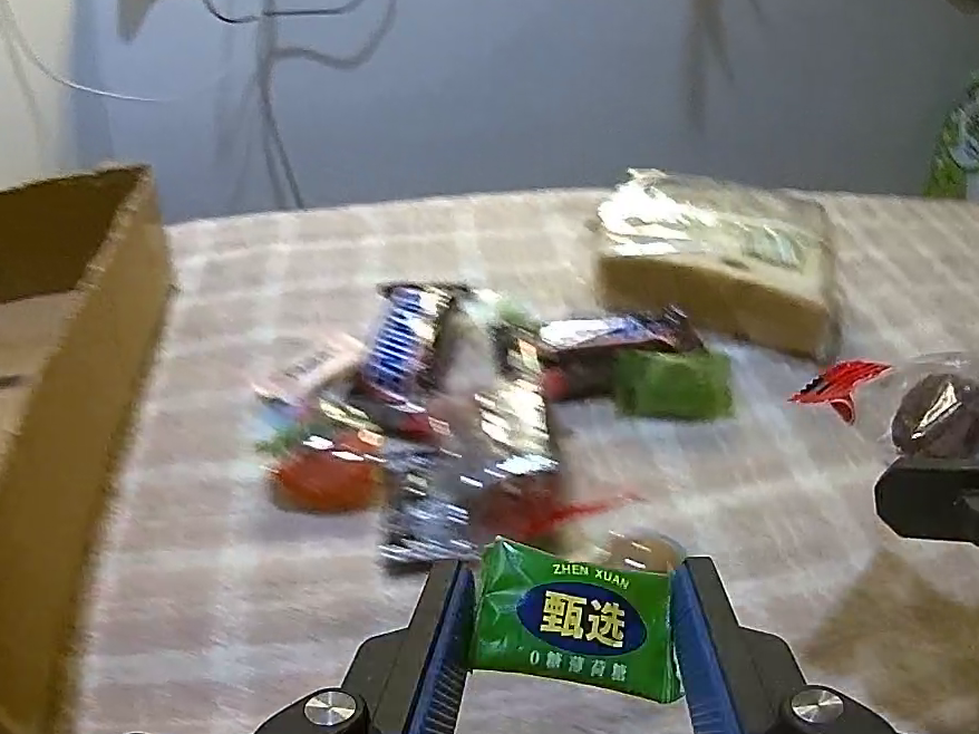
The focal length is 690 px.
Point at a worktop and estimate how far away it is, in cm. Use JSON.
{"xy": [900, 665], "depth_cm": 17.6}
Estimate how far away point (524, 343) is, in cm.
26.5
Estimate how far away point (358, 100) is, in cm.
68.1
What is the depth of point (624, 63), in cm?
73.0
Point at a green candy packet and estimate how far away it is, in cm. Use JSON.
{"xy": [582, 634], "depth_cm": 11.3}
